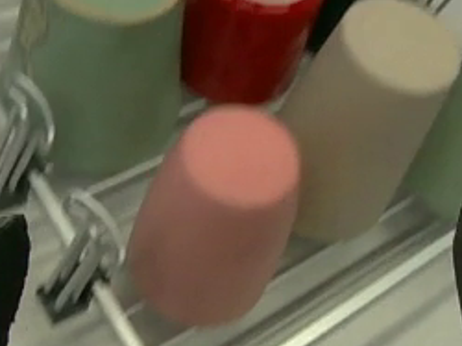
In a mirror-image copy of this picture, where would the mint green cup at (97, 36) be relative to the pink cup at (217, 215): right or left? right
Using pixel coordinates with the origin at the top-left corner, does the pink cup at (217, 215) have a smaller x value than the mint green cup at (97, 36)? no
